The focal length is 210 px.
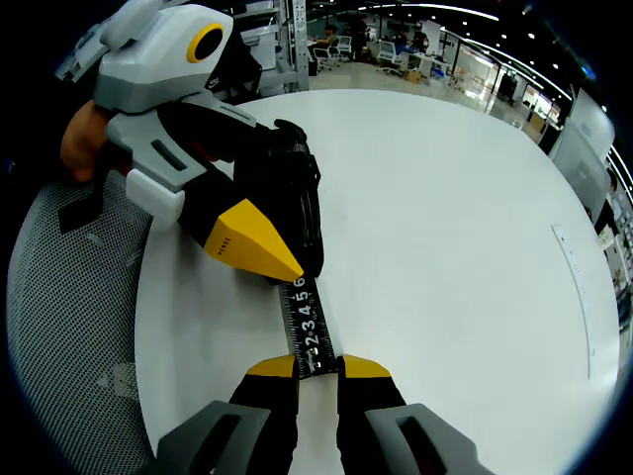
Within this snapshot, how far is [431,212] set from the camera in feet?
0.604

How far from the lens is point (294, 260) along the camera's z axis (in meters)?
0.111

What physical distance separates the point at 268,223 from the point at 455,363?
164 mm

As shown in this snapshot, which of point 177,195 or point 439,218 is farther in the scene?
point 439,218

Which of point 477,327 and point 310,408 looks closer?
point 310,408

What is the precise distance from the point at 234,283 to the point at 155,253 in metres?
0.104

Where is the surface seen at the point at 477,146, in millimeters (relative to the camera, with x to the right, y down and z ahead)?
(291, -193, 266)

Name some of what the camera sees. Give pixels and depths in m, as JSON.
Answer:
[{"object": "blade", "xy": [305, 318], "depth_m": 0.116}, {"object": "black tape measure", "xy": [293, 193], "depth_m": 0.111}]

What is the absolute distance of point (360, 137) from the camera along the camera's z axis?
24.8 cm

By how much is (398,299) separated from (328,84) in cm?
315.0

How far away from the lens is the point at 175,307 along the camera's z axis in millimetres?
141

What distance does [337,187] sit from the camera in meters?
0.198

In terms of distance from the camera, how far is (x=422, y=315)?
13.7 centimetres

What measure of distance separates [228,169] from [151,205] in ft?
0.534

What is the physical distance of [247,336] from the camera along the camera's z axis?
13.2cm

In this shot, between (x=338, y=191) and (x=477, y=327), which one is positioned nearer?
(x=477, y=327)

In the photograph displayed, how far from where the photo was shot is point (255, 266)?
4.18 inches

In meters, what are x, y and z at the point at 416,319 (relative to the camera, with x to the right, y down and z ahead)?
(0.072, 0.049, 0.136)
